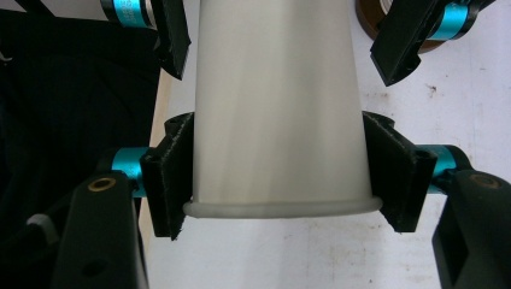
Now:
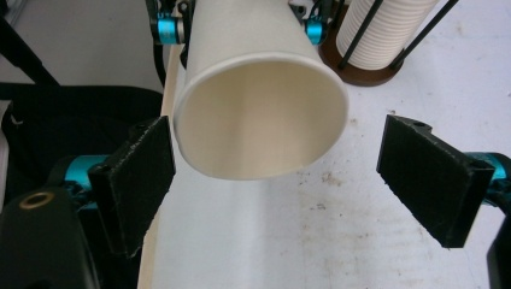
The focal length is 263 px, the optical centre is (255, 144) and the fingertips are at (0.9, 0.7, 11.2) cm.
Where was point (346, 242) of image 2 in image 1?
[356, 232]
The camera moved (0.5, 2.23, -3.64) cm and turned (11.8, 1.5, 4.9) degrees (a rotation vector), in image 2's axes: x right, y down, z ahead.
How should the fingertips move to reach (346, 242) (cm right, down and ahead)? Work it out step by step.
Match in image 1: (356, 232)
Lens distortion: small
Without the rotation = (356, 232) rotated by (-11.8, -1.5, -4.9) degrees = (367, 286)
Parallax in y = 286 - 242 = 44 px
Pixels from centre = 286 - 144 = 142 px
Depth = (focal length × move down - pixels from centre × move ahead) / parallax = (263 × 2.23 - 142 × (-3.64)) / 44 = (586.49 - (-516.88)) / 44 = 1103.37 / 44 = 25.1 cm
Right of the camera ≈ 8.7 cm
Down from the camera ≈ 9.5 cm
Offset = (right, down, depth) - fingertips = (8.7, 9.5, 25.1) - (0.9, 0.7, 11.2) = (7.8, 8.8, 13.9) cm
Between the fingers? no
